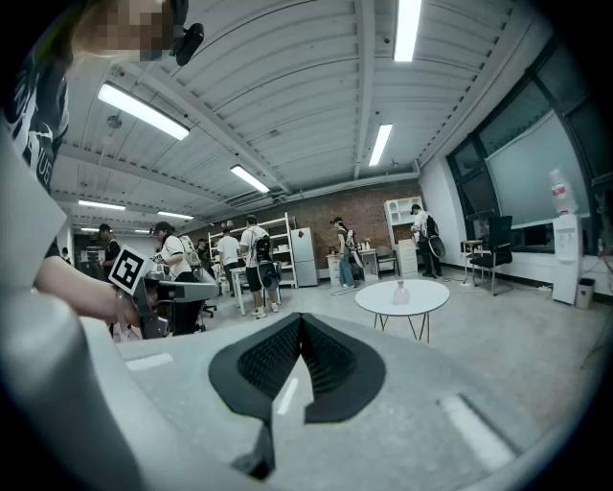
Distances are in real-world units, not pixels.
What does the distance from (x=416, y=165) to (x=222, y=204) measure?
582.5cm

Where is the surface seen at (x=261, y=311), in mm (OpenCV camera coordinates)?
(-674, 1072, 2082)

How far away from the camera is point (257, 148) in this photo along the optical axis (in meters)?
2.247

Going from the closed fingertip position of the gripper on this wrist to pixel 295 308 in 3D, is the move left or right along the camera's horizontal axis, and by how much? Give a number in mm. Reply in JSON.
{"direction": "left", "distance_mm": 160}

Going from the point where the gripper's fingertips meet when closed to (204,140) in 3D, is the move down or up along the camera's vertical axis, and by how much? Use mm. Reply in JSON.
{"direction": "up", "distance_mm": 1656}

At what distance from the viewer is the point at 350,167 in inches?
132.02

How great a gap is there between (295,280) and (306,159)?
285.6 cm

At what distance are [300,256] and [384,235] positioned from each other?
235.1 centimetres

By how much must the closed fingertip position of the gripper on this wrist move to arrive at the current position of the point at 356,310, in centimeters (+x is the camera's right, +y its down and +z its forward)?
(74.6, 91.6, 178.7)

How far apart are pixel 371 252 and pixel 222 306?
352.7 cm

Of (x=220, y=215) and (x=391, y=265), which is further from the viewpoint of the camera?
(x=220, y=215)

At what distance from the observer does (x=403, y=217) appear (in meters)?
3.284

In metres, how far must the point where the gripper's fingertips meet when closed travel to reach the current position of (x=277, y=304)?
2.796

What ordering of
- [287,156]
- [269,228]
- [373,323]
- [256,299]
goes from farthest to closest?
[269,228] → [287,156] → [256,299] → [373,323]

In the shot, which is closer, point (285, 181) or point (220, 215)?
point (285, 181)

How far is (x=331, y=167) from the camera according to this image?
328.1 cm

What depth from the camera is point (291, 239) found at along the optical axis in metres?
3.662

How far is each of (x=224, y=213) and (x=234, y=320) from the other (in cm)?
408.0

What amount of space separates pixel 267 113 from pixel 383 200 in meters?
3.474

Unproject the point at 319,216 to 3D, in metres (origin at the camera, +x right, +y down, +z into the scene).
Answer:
(0.411, -0.759, 4.105)

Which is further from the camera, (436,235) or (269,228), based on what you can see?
(269,228)

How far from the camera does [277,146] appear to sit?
2.300m

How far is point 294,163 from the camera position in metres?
2.948

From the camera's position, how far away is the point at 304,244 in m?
3.579

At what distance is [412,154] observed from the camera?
2.786 meters

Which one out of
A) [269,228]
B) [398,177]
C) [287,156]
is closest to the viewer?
[287,156]

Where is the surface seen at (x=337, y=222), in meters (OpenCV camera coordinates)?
(0.697, -0.421, 3.039)
